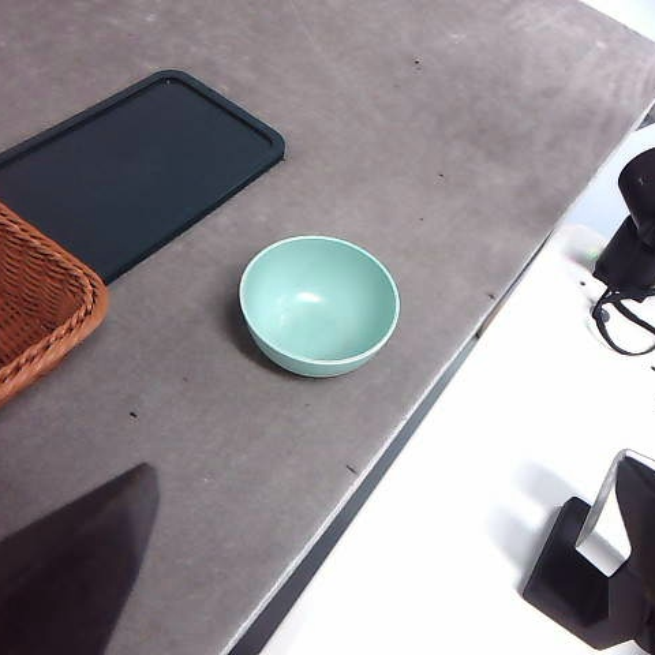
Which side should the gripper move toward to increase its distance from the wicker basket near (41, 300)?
right
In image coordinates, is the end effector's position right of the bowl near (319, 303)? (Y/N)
Y
